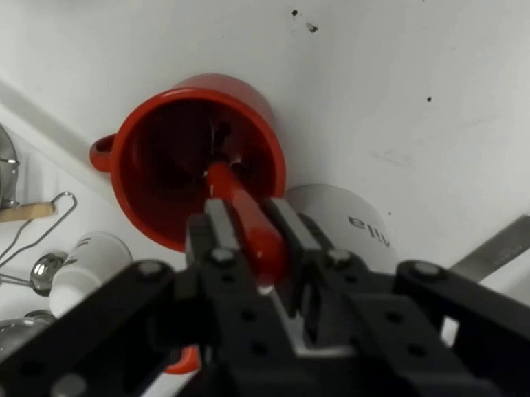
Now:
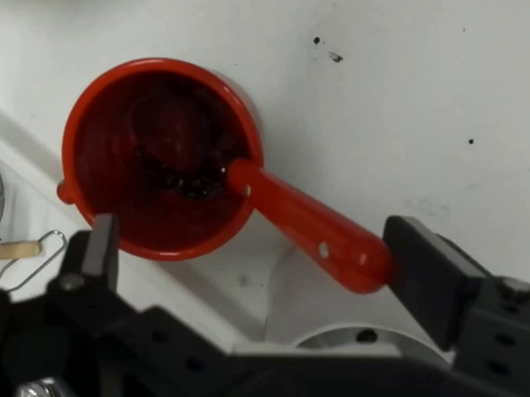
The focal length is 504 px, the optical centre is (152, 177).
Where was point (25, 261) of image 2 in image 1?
[40, 220]
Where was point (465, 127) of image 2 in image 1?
[425, 86]
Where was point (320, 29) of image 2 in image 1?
[297, 2]
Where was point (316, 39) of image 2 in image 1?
[294, 11]
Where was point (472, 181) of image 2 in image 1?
[432, 133]
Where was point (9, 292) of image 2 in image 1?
[28, 248]
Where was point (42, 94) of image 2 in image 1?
[47, 69]
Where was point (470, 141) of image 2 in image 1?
[428, 98]
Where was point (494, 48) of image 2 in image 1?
[451, 15]
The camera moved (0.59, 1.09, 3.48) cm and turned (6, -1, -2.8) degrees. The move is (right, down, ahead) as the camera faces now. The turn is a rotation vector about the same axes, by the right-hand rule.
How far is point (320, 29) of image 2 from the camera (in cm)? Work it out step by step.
In image 1: (297, 2)
Lens distortion: small
Corrected for the turn = (297, 2) rotated by (-6, 1, 2.8) degrees = (309, 66)
Disparity in y = 66 − 29 = 37 px
Pixels from centre = 66 − 177 = -111 px
Depth = (focal length × move down − pixels from centre × move ahead) ÷ disparity = (504 × 1.09 − (-111) × 3.48) ÷ 37 = (549.36 − (-386.28)) ÷ 37 = 935.64 ÷ 37 = 25.3 cm
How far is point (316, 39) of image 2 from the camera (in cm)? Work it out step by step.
In image 1: (294, 11)
Lens distortion: small
Corrected for the turn = (294, 11) rotated by (-6, 1, 2.8) degrees = (306, 74)
Disparity in y = 74 − 39 = 35 px
Pixels from centre = 74 − 177 = -103 px
Depth = (focal length × move down − pixels from centre × move ahead) ÷ disparity = (504 × 1.09 − (-103) × 3.48) ÷ 35 = (549.36 − (-358.44)) ÷ 35 = 907.8 ÷ 35 = 25.9 cm
